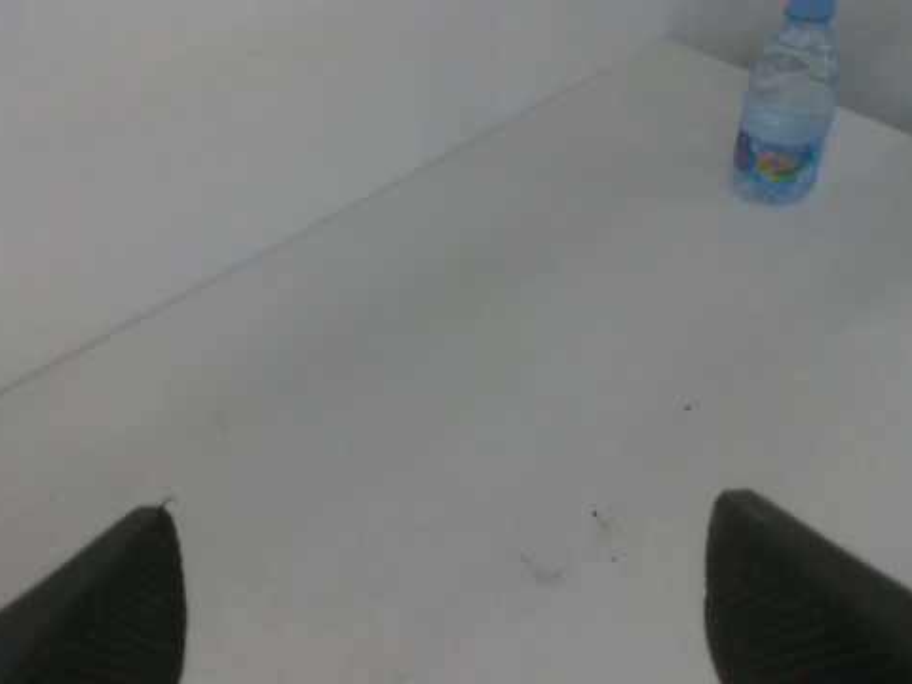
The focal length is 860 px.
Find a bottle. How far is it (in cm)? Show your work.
Position in the image: (791, 86)
Edge pixels: (746, 93), (833, 108)
Size in the image = √((833 - 746)² + (108 - 93)²) = 88 px
True size ≈ 6.1 cm
Distance = focal length · true size / size in the image = 860 · 6.1 / 88 = 59.6 cm
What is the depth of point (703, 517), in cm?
49.7
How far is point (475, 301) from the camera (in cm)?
64.2
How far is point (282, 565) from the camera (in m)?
0.509
